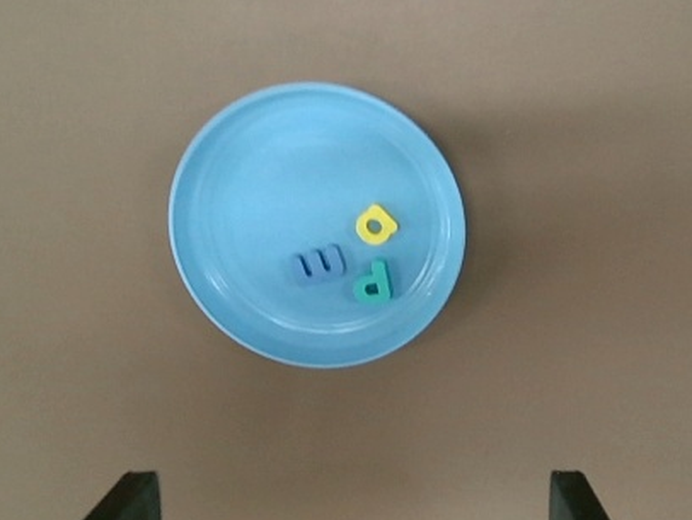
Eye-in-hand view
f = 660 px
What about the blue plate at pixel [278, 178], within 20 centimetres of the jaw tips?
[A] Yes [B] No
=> B
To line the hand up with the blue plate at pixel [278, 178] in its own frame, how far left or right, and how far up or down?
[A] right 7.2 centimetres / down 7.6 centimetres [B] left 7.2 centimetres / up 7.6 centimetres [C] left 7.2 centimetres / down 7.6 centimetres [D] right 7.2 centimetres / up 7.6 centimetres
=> B
